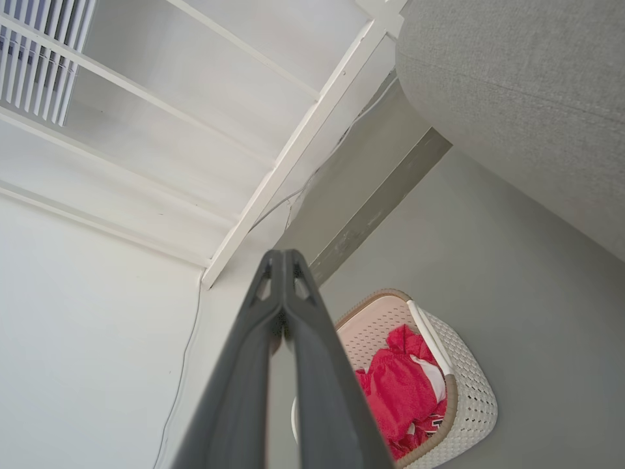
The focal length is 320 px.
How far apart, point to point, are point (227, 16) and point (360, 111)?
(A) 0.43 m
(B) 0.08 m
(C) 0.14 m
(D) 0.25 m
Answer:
(A)
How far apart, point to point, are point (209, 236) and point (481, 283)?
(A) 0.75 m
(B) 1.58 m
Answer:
(A)
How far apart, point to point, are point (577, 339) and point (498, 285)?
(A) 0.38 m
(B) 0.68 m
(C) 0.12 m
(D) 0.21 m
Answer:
(C)
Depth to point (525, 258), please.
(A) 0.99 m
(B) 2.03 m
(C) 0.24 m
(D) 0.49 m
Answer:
(D)
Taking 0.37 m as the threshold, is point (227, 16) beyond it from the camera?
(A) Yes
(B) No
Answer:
(A)
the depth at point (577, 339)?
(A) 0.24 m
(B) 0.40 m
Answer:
(B)
